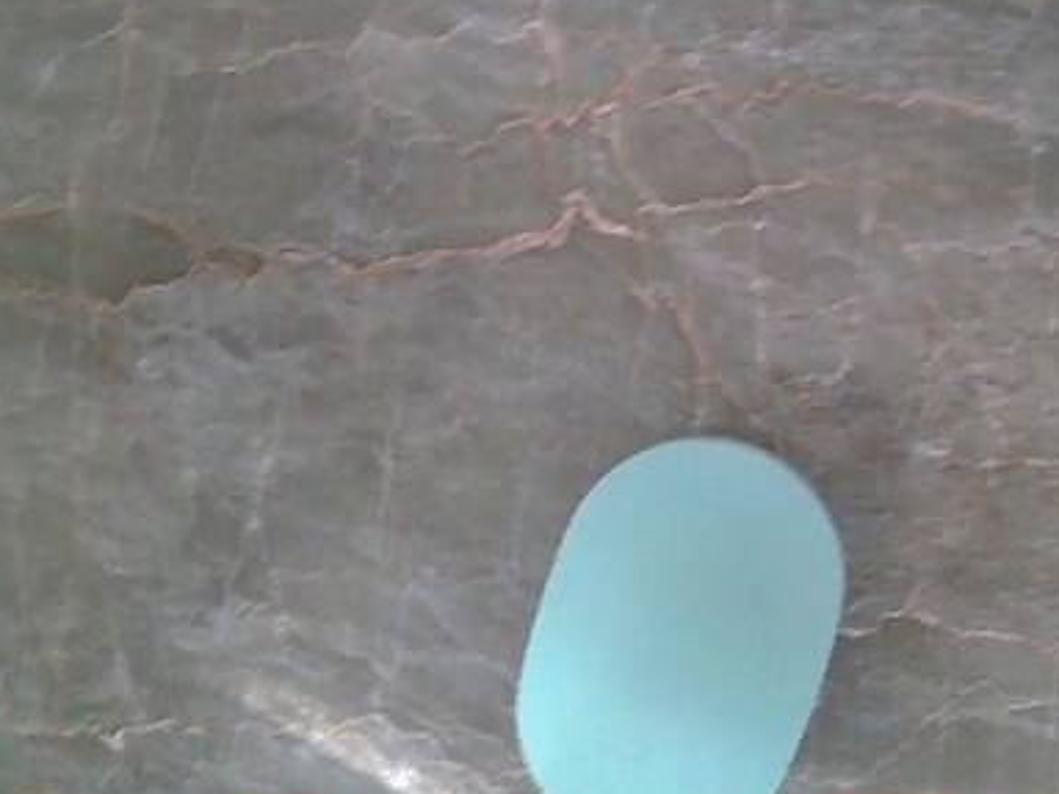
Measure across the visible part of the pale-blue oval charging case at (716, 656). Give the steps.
Real span ≈ 4.1 cm
Edges: (541, 603), (818, 688)
Apparent span = sqrt((818 - 541)^2 + (688 - 603)^2) = 290 px
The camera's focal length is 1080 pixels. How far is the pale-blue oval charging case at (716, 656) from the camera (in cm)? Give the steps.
Depth = focal length * real span / apparent span = 1080 * 4.1 / 290 = 15.3 cm
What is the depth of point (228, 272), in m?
0.18
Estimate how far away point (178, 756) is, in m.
0.19
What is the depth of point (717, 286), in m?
0.17
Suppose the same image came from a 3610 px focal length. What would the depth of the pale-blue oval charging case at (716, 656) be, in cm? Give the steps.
Depth = focal length * real span / apparent span = 3610 * 4.1 / 290 = 51.0 cm
